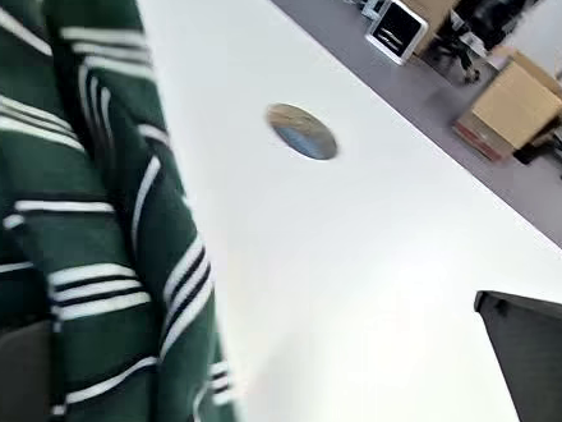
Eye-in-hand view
- closer to viewer pixel column 216, row 389 vs pixel column 193, row 395: pixel column 193, row 395
- real distance pixel column 26, row 284 to pixel column 302, row 110 (cm): 21.1
- pixel column 162, row 134–pixel column 216, row 389 distance (cm): 7.7
- camera depth of pixel column 79, row 209 (cm): 10.3
- farthest of pixel column 302, row 110 and pixel column 162, row 134: pixel column 302, row 110
- distance from camera to pixel column 132, row 8 (cm): 12.3
- depth reading for pixel column 26, row 284 (cm): 10.4
